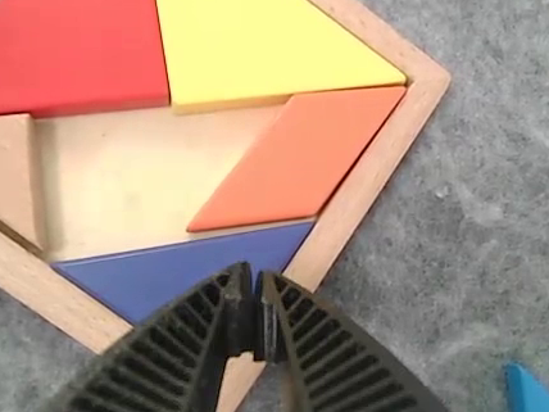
[request] Please report the distance between the lens and the spot at [506, 25].
[reply] 19.1 centimetres
[request] Estimate the distance between the camera and the spot at [291, 84].
[reply] 16.3 centimetres
[request] Work out which of the spot at [526, 262] and the spot at [323, 315] is closer to the camera.
[reply] the spot at [323, 315]
[request] Of the spot at [245, 338] and the spot at [110, 240], which has the smaller depth?
[reply] the spot at [245, 338]
